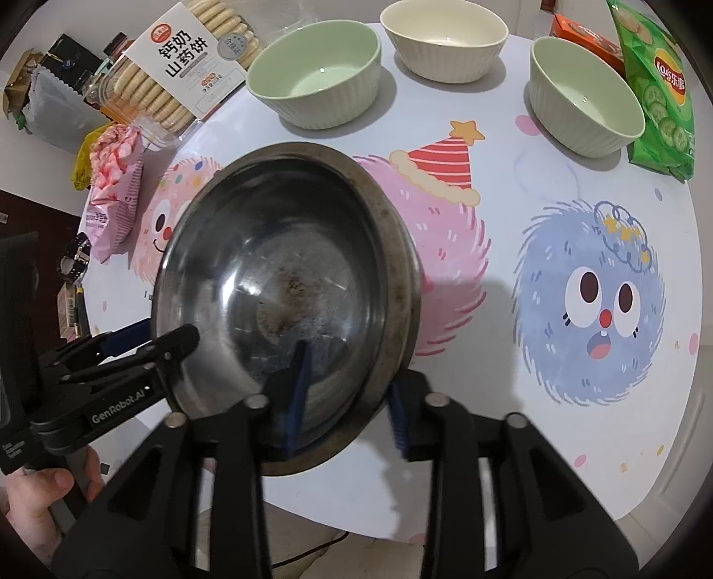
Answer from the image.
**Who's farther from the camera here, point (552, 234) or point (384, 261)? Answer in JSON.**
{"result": "point (552, 234)"}

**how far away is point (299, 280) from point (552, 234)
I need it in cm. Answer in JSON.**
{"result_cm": 18.5}

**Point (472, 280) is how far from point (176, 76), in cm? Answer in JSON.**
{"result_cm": 35.6}

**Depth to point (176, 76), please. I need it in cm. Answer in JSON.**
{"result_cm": 19.8}

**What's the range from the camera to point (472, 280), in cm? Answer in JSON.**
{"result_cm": 16.8}

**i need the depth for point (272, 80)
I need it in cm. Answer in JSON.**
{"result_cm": 20.1}

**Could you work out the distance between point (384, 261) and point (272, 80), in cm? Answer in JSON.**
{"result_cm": 21.9}

